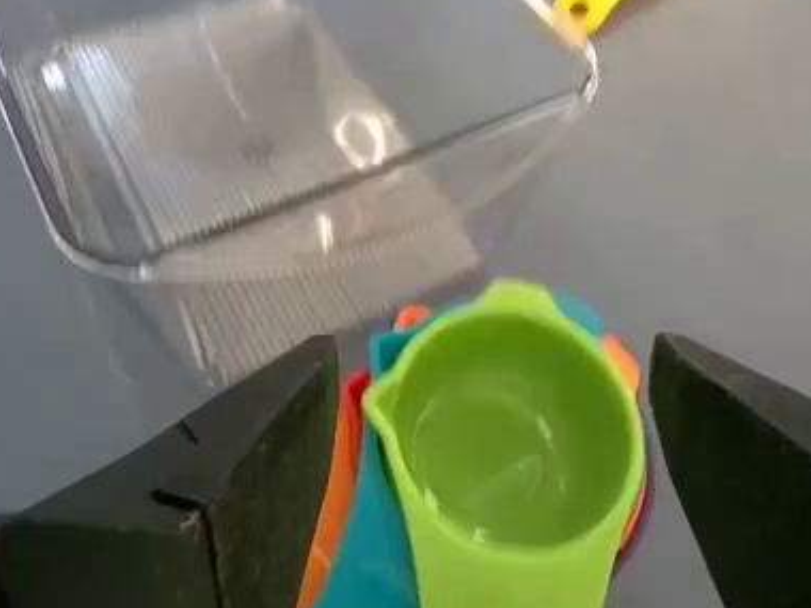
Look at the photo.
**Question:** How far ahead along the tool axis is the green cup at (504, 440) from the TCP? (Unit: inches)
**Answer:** 2.7in

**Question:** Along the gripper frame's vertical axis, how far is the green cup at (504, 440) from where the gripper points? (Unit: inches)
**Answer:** 2.3in down

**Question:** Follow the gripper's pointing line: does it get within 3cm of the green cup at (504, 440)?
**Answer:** no

